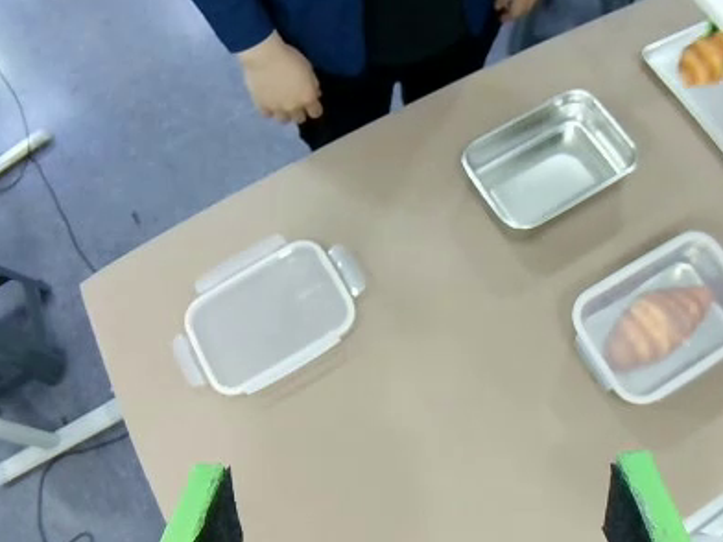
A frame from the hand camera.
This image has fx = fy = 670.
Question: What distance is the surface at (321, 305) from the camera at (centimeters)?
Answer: 75.8 centimeters

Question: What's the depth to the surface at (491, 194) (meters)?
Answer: 0.777 meters

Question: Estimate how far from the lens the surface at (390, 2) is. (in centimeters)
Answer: 76.8 centimeters

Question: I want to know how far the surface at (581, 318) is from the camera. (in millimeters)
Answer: 669 millimeters

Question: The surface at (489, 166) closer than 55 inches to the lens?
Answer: Yes

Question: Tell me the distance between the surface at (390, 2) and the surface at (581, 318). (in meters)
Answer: 0.435 meters

